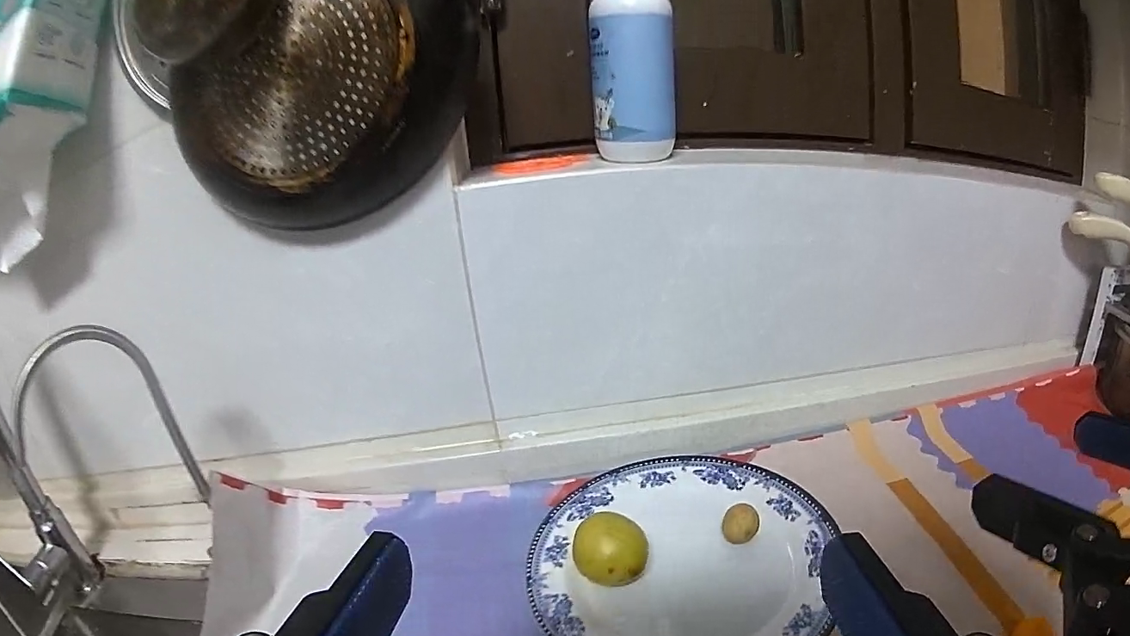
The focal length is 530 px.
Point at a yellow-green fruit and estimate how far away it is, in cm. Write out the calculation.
Pixel: (611, 549)
Edges: (572, 542), (649, 557)
Apparent span = sqrt((649 - 572)^2 + (557 - 542)^2) = 78 px
Actual span ≈ 4.9 cm
Depth = focal length * actual span / apparent span = 530 * 4.9 / 78 = 33.3 cm
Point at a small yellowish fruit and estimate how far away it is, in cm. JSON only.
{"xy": [740, 523], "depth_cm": 35.5}
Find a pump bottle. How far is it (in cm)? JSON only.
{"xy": [632, 64], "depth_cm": 30.9}
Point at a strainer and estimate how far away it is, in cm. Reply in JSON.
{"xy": [303, 64], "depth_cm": 22.6}
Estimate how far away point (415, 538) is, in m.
0.379
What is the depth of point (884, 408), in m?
0.462
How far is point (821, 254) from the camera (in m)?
0.394
